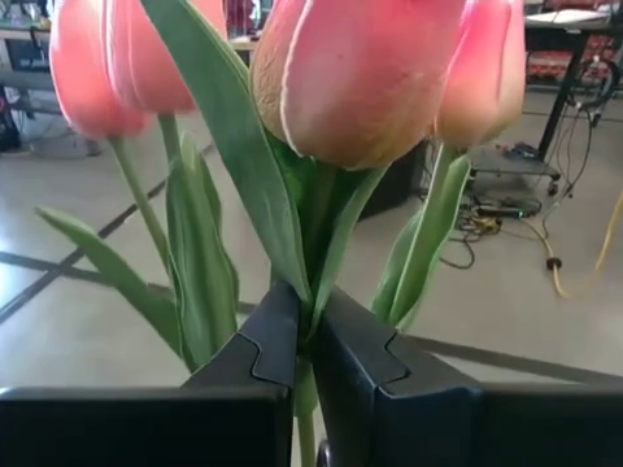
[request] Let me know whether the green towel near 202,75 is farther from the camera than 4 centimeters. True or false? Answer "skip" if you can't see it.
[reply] skip
